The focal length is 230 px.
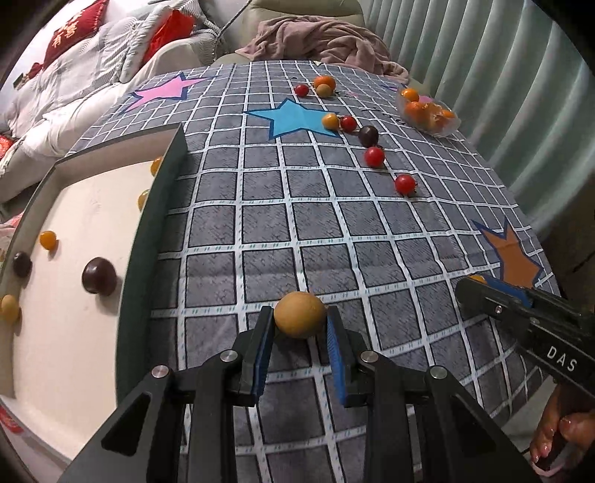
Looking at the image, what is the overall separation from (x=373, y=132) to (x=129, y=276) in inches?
10.62

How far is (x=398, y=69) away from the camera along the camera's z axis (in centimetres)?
69.6

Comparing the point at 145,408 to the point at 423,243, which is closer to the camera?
the point at 145,408

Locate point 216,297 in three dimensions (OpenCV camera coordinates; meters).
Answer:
(-0.051, 0.027, 0.134)

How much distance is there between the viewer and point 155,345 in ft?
0.37

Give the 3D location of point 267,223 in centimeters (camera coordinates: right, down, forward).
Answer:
(-2.4, -2.3, 16.8)

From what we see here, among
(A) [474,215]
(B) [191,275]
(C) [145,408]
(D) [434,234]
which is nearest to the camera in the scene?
(C) [145,408]

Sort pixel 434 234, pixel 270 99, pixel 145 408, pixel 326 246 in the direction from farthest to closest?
pixel 270 99 → pixel 434 234 → pixel 326 246 → pixel 145 408

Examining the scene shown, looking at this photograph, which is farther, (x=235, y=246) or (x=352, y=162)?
(x=352, y=162)

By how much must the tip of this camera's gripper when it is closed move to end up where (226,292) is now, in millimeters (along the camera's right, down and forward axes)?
(-45, -11, 6)

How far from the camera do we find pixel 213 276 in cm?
14.1

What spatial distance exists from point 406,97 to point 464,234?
271 mm

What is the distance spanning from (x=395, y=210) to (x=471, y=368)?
152mm

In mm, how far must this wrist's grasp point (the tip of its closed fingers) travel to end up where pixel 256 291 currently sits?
31

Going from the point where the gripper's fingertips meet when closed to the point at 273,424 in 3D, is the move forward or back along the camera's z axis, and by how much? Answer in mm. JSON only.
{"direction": "back", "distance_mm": 31}

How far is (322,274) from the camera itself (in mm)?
151

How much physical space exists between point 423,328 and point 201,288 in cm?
15.1

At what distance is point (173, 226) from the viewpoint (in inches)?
6.17

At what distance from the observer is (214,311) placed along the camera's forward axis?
0.13 metres

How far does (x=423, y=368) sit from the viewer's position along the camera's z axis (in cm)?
12.2

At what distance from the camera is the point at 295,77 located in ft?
1.25

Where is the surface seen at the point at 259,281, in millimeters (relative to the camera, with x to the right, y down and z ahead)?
(-26, 17, 143)

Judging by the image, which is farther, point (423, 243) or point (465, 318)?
point (423, 243)

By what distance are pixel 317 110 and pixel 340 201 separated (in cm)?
19.3

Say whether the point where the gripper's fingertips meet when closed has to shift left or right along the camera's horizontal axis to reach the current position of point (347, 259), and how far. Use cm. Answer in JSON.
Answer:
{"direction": "right", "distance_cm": 3.3}

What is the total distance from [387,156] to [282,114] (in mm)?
148

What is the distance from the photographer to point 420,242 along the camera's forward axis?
176 mm
